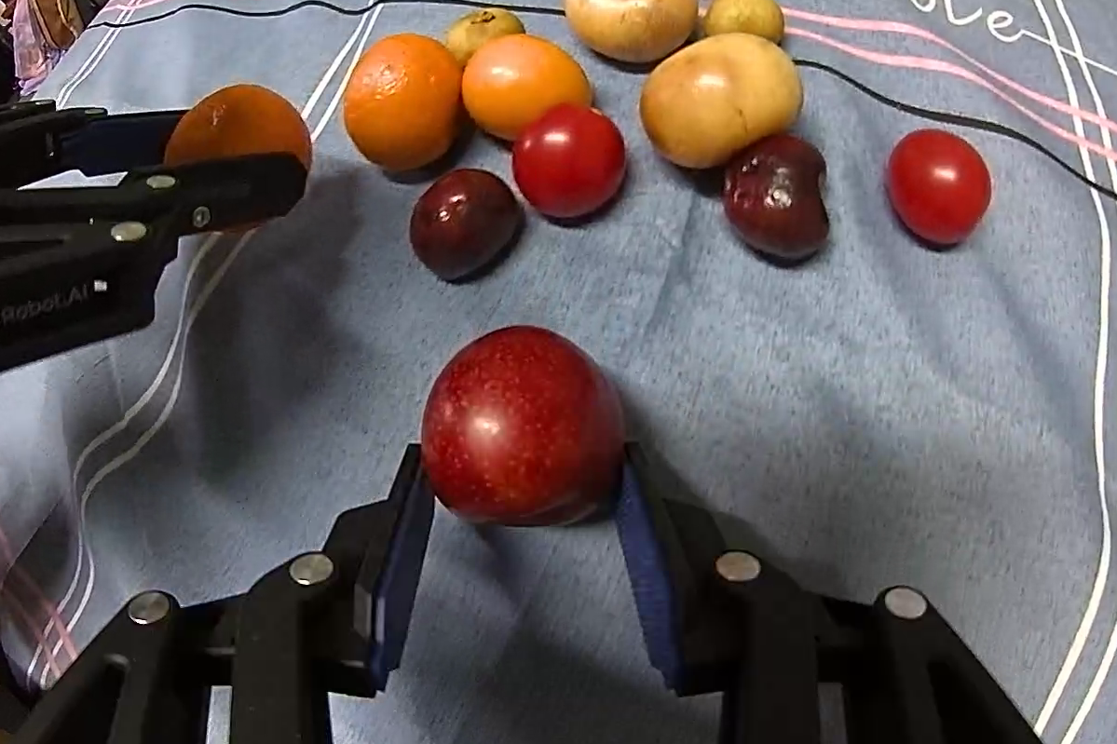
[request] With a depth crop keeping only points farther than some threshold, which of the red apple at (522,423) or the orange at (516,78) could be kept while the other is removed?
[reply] the orange
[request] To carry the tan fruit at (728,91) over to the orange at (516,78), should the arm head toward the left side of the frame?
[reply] yes
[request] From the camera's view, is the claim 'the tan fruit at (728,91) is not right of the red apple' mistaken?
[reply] yes
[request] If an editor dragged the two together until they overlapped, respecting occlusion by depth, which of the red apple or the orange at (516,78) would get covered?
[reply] the orange
